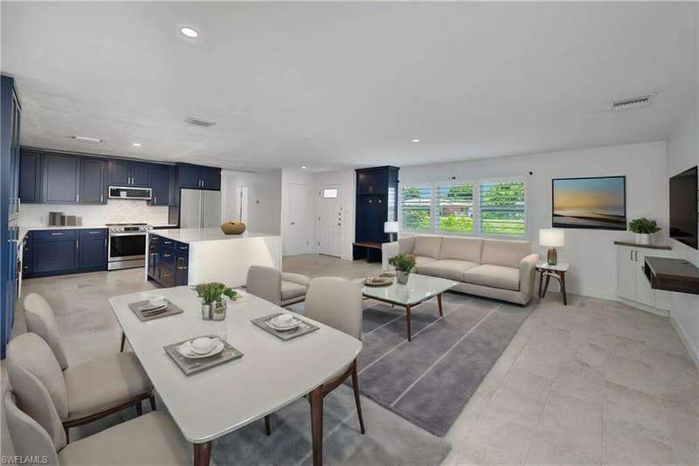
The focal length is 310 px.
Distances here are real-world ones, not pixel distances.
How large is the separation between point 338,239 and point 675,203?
6536 mm

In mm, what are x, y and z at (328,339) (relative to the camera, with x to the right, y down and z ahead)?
(-110, 571, 1661)

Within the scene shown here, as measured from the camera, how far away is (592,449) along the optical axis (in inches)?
72.2

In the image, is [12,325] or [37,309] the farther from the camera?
[12,325]

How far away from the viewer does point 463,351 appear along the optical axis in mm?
3061

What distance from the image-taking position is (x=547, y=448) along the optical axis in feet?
5.99

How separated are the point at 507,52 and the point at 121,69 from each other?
291cm

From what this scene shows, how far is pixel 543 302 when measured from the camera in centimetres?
475

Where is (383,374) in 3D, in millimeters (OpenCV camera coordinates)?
(282, 1185, 2596)

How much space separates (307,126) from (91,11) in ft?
7.91

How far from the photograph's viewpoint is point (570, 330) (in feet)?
11.8

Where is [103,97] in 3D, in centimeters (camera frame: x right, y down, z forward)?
(-243, -134, 307)

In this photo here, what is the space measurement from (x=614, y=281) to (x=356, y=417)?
4.94m

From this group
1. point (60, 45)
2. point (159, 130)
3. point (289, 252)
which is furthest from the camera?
point (289, 252)

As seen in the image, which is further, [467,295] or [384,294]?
[467,295]

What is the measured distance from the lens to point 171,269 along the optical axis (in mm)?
4746

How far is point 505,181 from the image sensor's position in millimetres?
5855

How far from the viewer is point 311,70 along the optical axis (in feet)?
7.97

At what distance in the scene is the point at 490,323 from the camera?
3816mm

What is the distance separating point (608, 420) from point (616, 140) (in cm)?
406

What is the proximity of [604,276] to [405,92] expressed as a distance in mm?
4574

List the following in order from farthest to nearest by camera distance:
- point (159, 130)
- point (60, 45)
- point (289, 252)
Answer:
point (289, 252), point (159, 130), point (60, 45)

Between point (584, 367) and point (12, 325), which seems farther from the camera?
point (12, 325)
